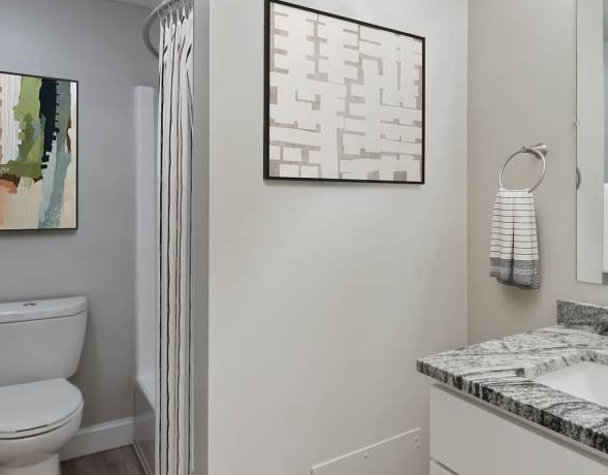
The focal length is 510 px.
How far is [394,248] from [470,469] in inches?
30.2

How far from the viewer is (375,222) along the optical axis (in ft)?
5.46

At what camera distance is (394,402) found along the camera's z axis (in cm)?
176

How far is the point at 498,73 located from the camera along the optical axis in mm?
1678

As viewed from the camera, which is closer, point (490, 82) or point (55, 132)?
point (490, 82)

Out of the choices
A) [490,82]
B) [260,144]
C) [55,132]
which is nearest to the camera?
[260,144]

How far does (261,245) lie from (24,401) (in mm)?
1589

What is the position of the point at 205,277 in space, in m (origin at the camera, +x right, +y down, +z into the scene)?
(-0.25, 0.10, 1.44)

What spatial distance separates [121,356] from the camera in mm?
3050

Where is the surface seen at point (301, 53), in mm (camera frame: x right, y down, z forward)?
(-1, -545, 1476)

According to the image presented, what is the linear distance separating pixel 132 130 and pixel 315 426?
203 cm

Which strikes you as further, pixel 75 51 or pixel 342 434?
pixel 75 51

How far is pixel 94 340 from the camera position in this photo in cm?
299

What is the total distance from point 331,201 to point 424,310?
545mm

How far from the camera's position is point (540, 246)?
1.56 m

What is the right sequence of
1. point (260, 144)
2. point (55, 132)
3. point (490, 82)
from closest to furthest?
point (260, 144) → point (490, 82) → point (55, 132)

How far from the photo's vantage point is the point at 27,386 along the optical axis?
263 centimetres

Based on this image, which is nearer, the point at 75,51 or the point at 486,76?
the point at 486,76

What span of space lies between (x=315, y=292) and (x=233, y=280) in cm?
26

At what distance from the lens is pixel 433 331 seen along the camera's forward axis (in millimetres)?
1811

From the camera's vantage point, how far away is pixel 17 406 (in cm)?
241

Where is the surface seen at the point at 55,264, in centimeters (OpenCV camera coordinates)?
(-124, 13, 286)

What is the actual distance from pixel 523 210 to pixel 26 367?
2.38m
